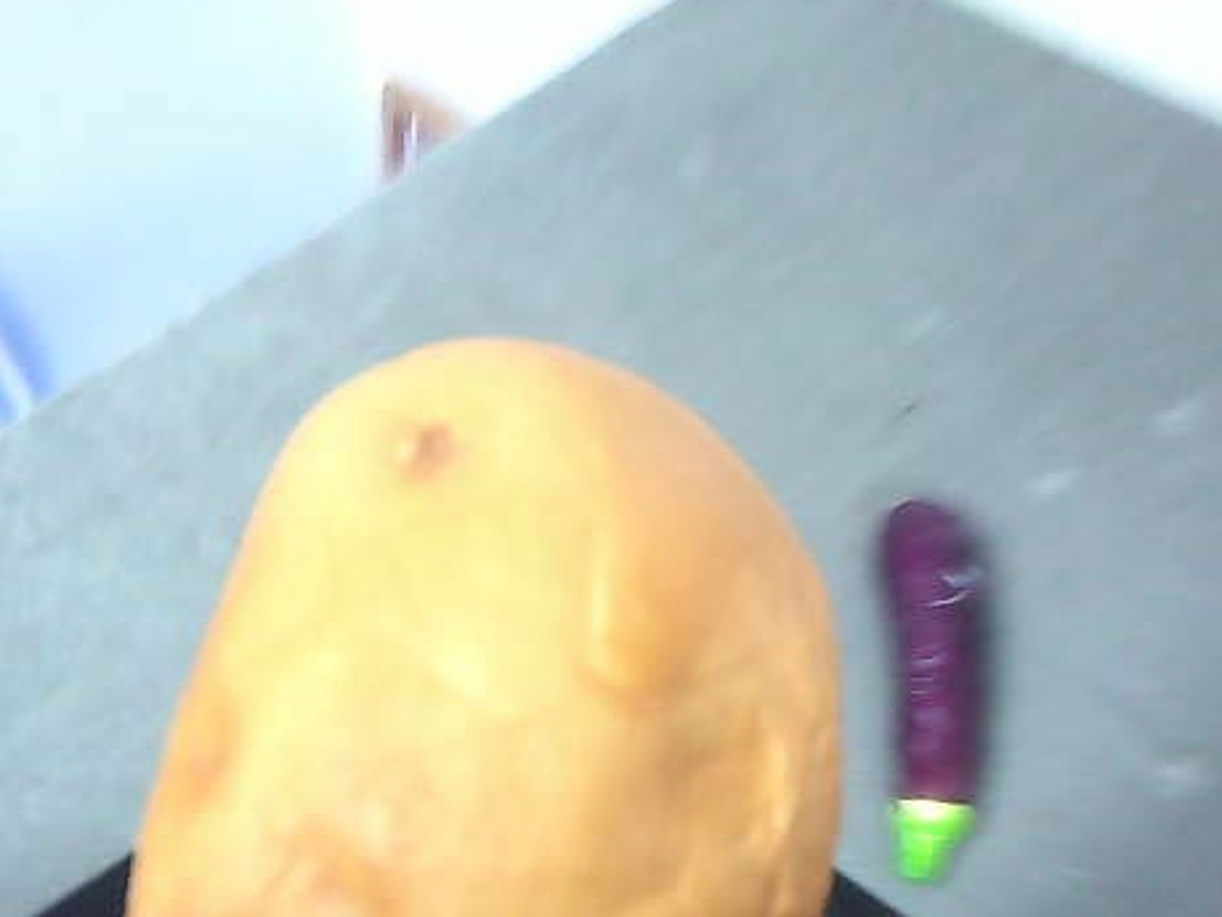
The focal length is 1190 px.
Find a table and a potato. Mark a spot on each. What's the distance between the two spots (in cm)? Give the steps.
Table: at (415, 280), depth: about 67.6 cm
Potato: at (490, 812), depth: about 7.9 cm
Gap across the image: about 20.7 cm
Depth gap = 67.6 - 7.9 = 59.7 cm
Total distance = sqrt(gap across the image^2 + depth gap^2) = sqrt(20.7^2 + 59.7^2) = 63.2 cm
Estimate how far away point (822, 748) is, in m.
0.094
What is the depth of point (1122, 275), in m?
0.615
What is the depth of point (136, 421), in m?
0.650
